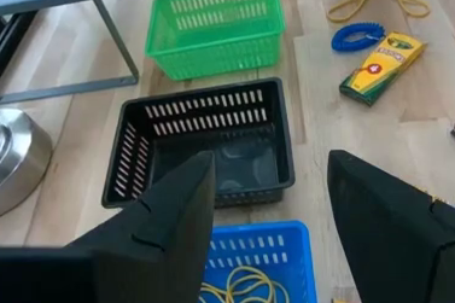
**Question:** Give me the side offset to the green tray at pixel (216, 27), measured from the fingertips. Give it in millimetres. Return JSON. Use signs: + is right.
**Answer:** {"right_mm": -39}

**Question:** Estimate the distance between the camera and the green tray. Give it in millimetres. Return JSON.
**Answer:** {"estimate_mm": 507}

